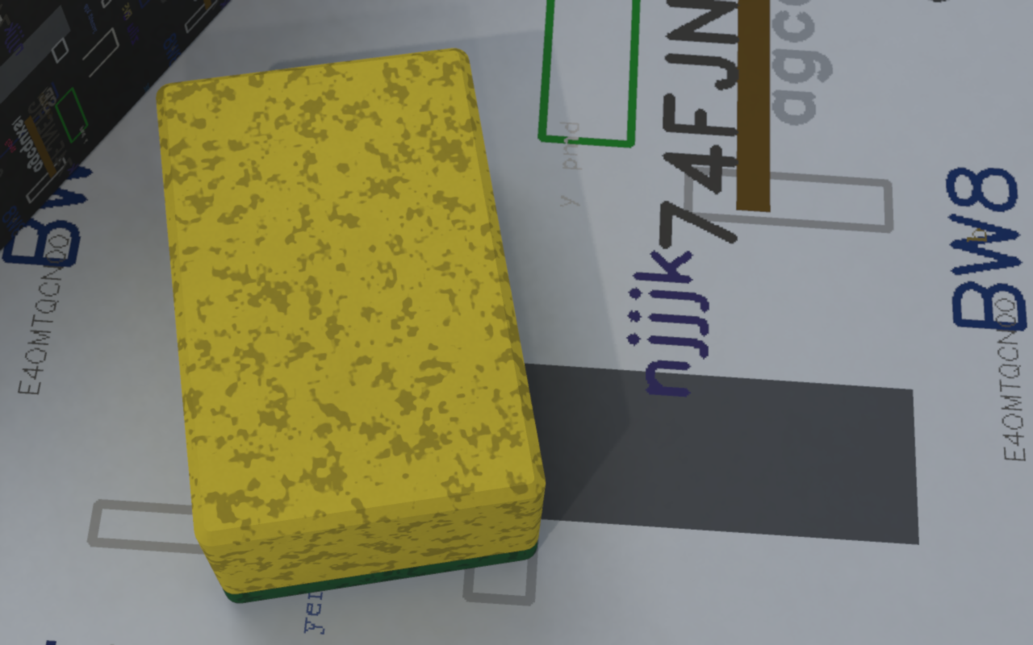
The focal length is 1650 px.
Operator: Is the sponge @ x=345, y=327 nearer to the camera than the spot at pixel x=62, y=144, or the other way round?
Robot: the sponge @ x=345, y=327
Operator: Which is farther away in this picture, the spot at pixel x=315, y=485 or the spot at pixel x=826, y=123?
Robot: the spot at pixel x=826, y=123
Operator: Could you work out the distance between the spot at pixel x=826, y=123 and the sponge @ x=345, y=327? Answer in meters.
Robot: about 0.128 m
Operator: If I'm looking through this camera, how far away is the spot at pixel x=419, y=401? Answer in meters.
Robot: about 0.287 m
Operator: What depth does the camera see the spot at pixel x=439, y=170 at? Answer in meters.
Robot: about 0.307 m
